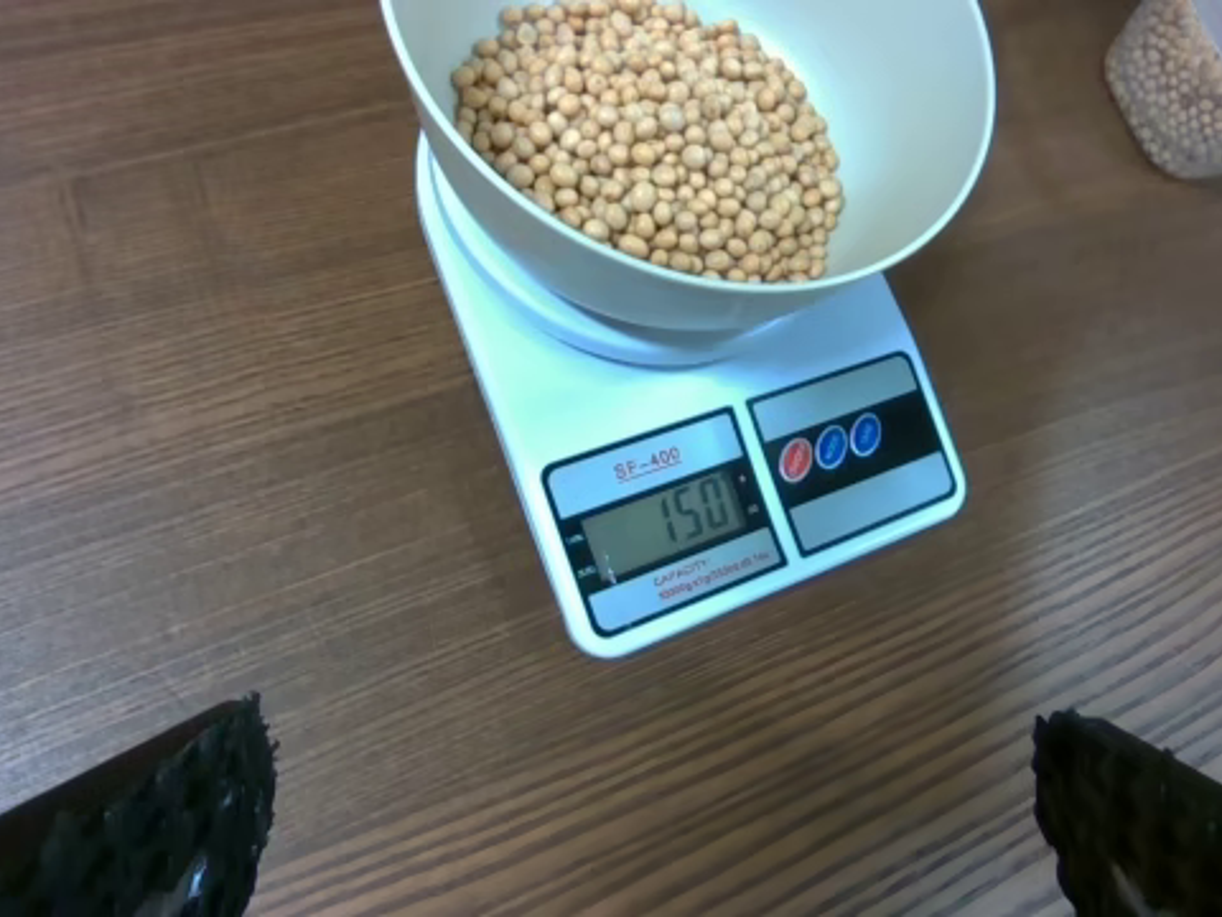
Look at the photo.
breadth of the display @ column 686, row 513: 0.020 m
